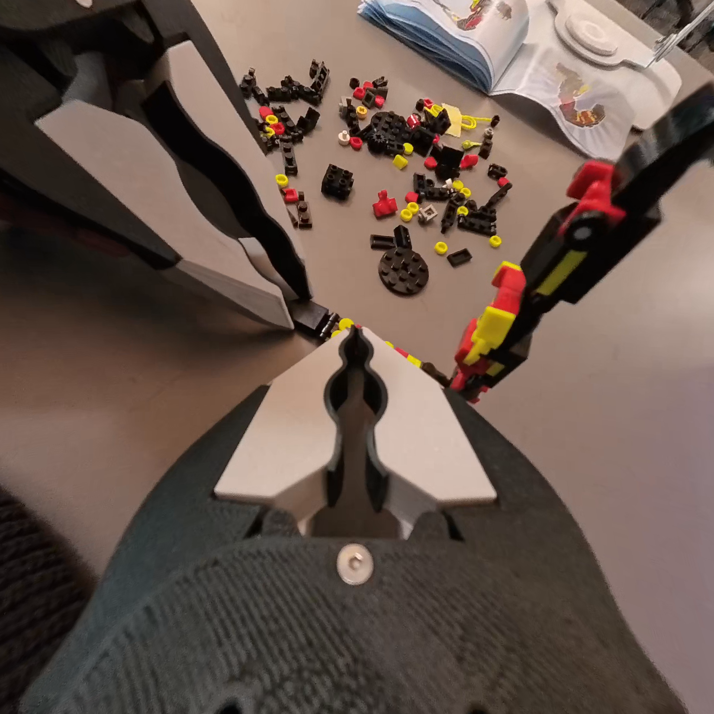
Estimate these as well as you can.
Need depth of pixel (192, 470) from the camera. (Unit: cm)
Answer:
Depth: 6.9 centimeters.
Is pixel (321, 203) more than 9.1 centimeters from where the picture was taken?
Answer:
yep
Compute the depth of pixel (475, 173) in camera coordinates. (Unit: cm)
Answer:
22.9 centimeters.
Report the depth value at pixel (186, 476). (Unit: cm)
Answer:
Roughly 6.8 centimeters.
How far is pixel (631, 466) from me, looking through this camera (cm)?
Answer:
It's about 17.6 centimeters away.
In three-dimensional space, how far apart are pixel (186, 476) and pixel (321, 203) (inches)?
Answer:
approx 6.9 inches
